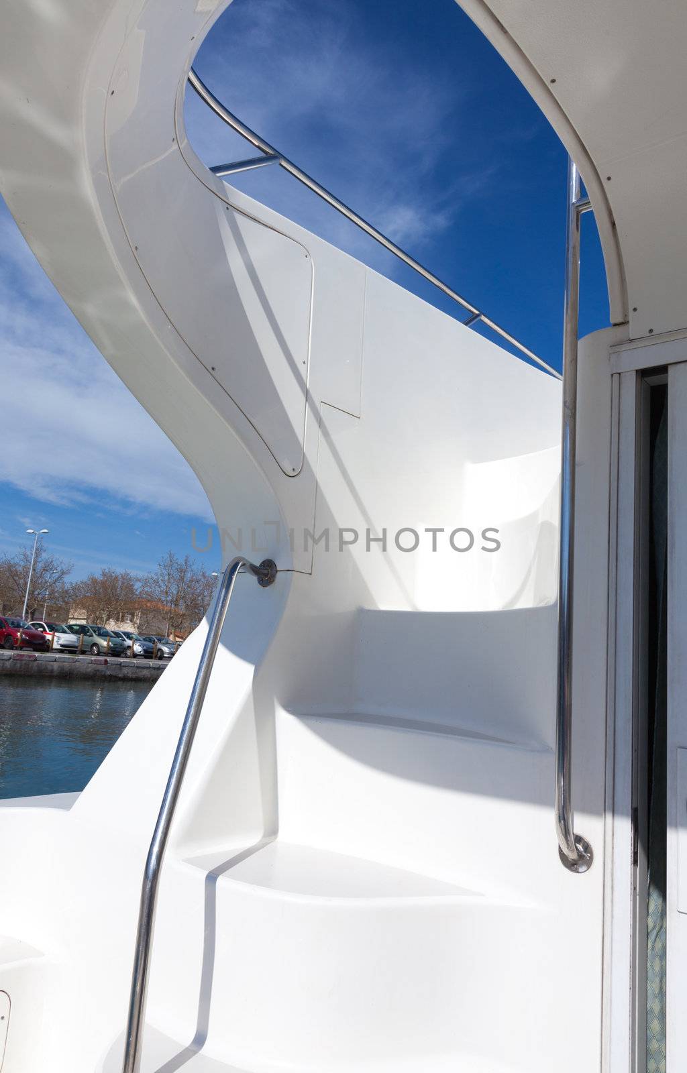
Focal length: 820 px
Give me the longest visible dimension of the stainless steel tube rail seen at <566, 562>.
(A) 0.75 m
(B) 1.21 m
Answer: B
How long would a straight line from the stainless steel tube rail seen at <566, 562> to the stair tread seen at <325, 874> be?
(A) 1.38 m
(B) 0.76 m
(C) 0.41 m
(D) 2.51 m
Answer: B
